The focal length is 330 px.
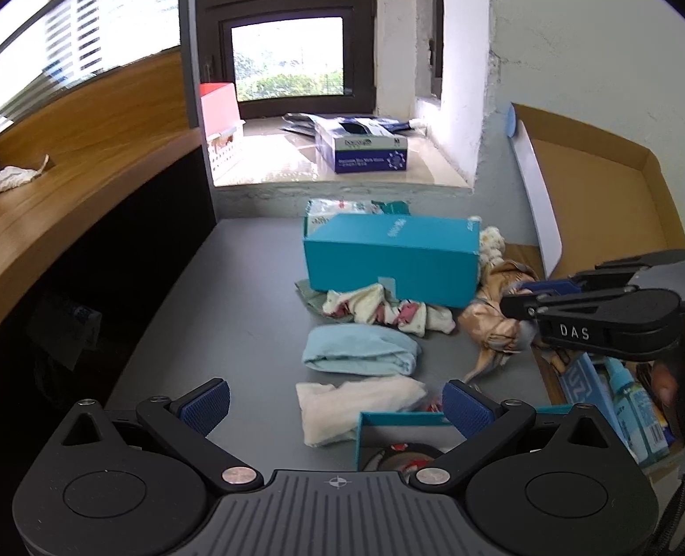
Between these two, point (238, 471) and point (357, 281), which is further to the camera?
point (357, 281)

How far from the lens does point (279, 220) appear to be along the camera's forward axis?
0.499 metres

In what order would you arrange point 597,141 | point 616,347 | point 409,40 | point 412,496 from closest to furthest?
point 412,496
point 616,347
point 597,141
point 409,40

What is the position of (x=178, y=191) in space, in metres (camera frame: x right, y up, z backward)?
(-0.224, 0.122, -0.402)

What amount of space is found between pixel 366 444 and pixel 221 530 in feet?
0.577

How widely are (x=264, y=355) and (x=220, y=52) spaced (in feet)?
4.426

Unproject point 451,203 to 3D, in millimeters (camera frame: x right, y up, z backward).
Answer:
(175, 122, -502)

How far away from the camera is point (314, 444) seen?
202 mm

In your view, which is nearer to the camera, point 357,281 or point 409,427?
point 409,427

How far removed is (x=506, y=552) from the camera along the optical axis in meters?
0.035

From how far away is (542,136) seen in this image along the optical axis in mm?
404

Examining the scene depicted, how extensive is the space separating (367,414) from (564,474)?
14.4 centimetres

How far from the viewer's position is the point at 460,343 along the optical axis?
295mm

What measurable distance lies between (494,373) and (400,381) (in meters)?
0.105

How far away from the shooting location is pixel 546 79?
35.8 centimetres

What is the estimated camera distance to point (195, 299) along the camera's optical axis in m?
0.350

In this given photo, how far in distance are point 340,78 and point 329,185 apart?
36.16 inches

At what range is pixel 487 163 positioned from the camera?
458 mm

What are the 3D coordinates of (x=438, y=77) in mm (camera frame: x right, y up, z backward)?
(306, 645, -880)

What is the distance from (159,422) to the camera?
0.244 ft

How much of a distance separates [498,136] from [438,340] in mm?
337

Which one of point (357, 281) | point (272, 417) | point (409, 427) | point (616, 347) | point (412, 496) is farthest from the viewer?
point (357, 281)

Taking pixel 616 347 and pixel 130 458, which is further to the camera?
pixel 616 347
